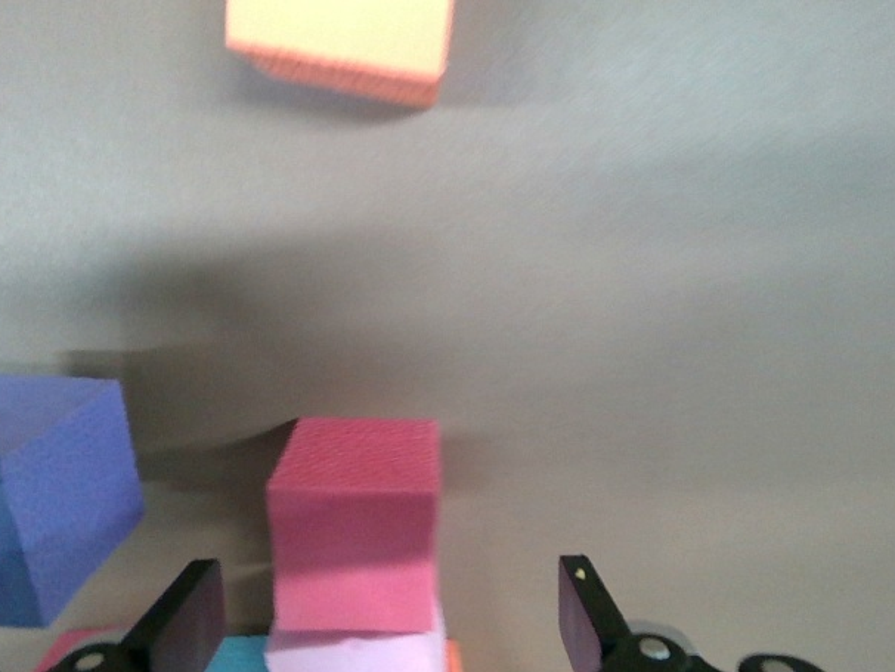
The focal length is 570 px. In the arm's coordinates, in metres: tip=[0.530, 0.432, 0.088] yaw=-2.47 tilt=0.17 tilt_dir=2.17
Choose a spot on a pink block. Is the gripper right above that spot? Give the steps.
Pink block: at (353, 491)
Where the gripper would land: (397, 513)
Offset right in the image ≈ -0.014 m
Offset up in the image ≈ 0.008 m
Image right, in the arm's axes = (cos(yaw), sin(yaw)) = (cos(-2.47), sin(-2.47)) = (-0.783, -0.622)
Image up, in the arm's axes = (-sin(yaw), cos(yaw)) = (0.622, -0.783)
Move = offset right × image right + offset up × image up = -0.014 × (-0.783, -0.622) + 0.008 × (0.622, -0.783) = (0.016, 0.002) m
Target = tip + move = (0.530, 0.432) + (0.016, 0.002) = (0.546, 0.434) m
Length of the move = √(0.016² + 0.002²) = 0.016 m
Lined up (within 0.02 m)? 0.016 < 0.02, so yes
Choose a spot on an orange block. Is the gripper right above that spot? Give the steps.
Orange block: at (378, 50)
Where the gripper would land: (397, 513)
Offset right in the image ≈ -0.002 m
Offset up in the image ≈ 0.140 m
Image right, in the arm's axes = (cos(yaw), sin(yaw)) = (cos(-2.47), sin(-2.47)) = (-0.783, -0.622)
Image up, in the arm's axes = (-sin(yaw), cos(yaw)) = (0.622, -0.783)
Move = offset right × image right + offset up × image up = -0.002 × (-0.783, -0.622) + 0.140 × (0.622, -0.783) = (0.089, -0.108) m
Target = tip + move = (0.530, 0.432) + (0.089, -0.108) = (0.619, 0.324) m
Length of the move = √(0.089² + (-0.108)²) = 0.140 m
Lined up (within 0.02 m)? 0.140 ≥ 0.02, so no
